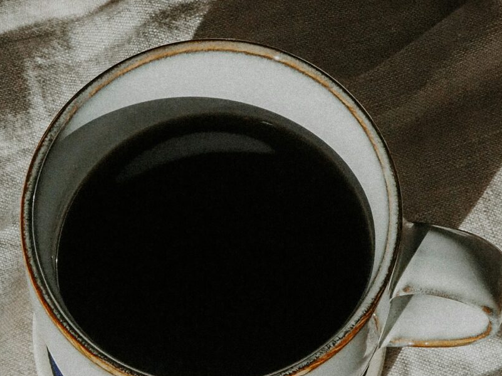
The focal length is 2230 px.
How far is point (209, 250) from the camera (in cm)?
52.9
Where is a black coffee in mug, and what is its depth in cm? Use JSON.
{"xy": [214, 248], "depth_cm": 53.0}
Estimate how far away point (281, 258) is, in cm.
52.7
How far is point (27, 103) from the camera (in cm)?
57.5
